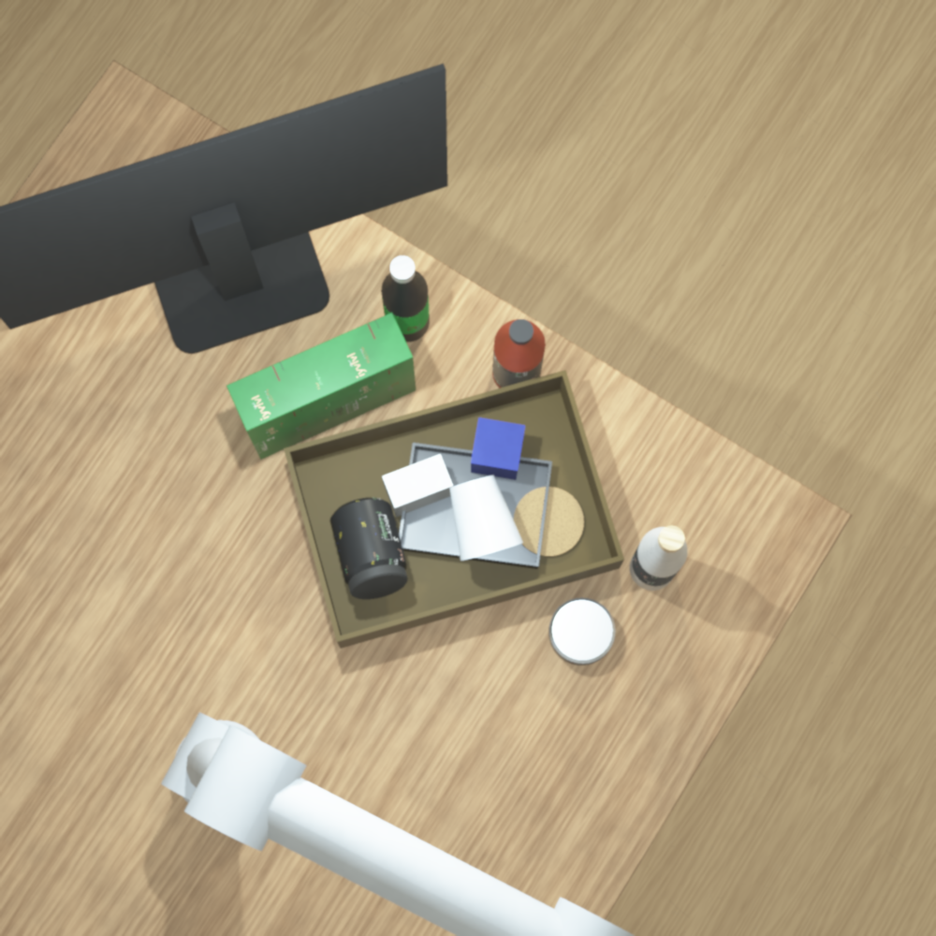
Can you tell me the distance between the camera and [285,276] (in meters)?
2.506

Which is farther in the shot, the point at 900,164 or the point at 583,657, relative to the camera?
the point at 900,164

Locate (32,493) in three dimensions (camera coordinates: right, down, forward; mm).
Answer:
(-576, 34, 2452)

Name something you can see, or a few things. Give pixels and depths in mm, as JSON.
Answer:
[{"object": "jar", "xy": [369, 548], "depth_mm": 2340}]

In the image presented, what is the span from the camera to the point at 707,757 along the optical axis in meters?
3.276

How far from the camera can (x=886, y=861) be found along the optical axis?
10.631 ft

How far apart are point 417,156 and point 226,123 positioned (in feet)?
4.266

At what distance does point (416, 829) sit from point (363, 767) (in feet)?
0.344

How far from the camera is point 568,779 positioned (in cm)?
237.9

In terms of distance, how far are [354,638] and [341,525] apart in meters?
0.145

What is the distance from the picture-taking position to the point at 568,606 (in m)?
2.390

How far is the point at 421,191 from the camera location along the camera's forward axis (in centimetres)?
243.0

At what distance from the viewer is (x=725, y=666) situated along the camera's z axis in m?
2.409

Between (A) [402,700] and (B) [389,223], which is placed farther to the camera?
(B) [389,223]

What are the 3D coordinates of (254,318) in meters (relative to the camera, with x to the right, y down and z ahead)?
(-0.288, -0.201, 2.493)

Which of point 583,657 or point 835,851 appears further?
point 835,851

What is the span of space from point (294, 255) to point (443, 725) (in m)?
0.663

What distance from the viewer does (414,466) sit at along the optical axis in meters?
2.389
